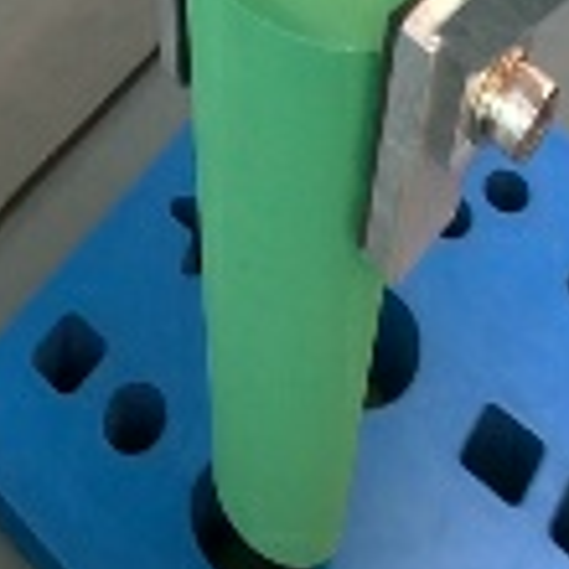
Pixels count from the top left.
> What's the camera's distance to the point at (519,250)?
approximately 12.3 inches
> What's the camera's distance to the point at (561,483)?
approximately 10.5 inches
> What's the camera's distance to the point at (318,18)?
approximately 4.9 inches
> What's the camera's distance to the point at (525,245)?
approximately 12.3 inches
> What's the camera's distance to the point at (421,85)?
approximately 4.6 inches
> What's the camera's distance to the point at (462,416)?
approximately 10.9 inches
